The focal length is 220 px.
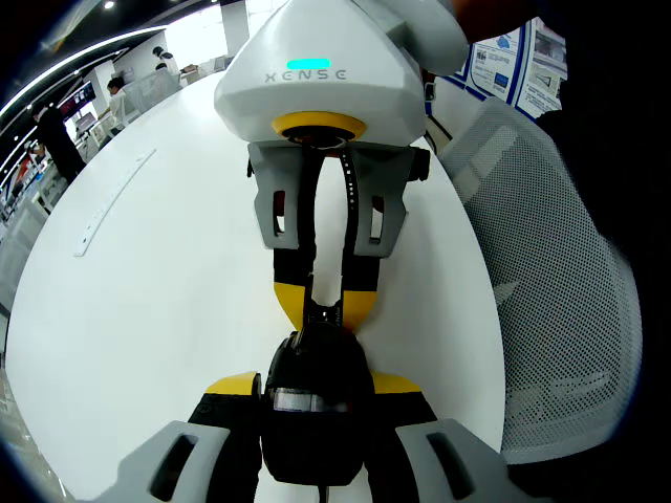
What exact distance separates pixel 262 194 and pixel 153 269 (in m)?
0.186

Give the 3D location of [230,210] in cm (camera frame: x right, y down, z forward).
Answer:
(-11.1, -6.5, 23.7)

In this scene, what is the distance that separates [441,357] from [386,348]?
0.049 metres

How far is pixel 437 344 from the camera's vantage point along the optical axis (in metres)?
0.157

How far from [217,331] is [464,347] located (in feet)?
0.695

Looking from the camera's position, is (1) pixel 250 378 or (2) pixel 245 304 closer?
(1) pixel 250 378

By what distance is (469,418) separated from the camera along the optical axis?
0.398 ft

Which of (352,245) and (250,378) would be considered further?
(352,245)

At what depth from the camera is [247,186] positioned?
0.847 feet

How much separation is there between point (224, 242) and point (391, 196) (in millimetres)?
176

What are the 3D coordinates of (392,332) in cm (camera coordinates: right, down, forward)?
(5.4, 5.3, 16.5)

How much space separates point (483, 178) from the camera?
0.236 metres

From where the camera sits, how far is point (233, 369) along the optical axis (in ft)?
0.497

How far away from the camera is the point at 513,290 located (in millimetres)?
183

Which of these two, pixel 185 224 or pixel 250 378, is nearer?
pixel 250 378

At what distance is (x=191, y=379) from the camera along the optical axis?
0.145m

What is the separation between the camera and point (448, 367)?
0.147 metres

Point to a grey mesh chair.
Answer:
[545, 315]
